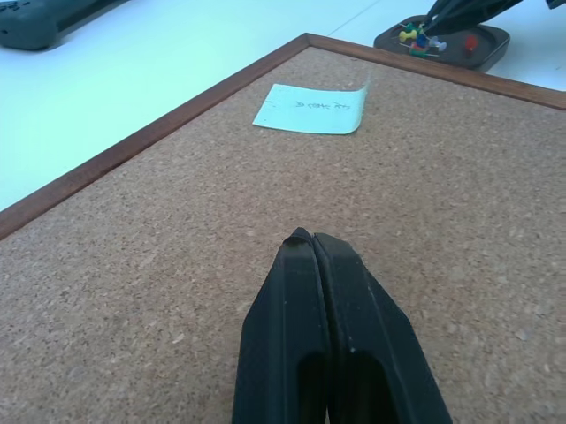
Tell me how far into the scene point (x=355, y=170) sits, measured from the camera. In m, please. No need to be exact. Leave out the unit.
0.18

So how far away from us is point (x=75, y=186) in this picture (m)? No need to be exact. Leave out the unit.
0.19

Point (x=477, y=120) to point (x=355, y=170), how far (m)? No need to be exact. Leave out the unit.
0.09

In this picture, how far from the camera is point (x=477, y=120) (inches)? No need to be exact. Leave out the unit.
8

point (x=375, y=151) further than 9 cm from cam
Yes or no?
Yes

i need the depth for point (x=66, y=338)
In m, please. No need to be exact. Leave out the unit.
0.13

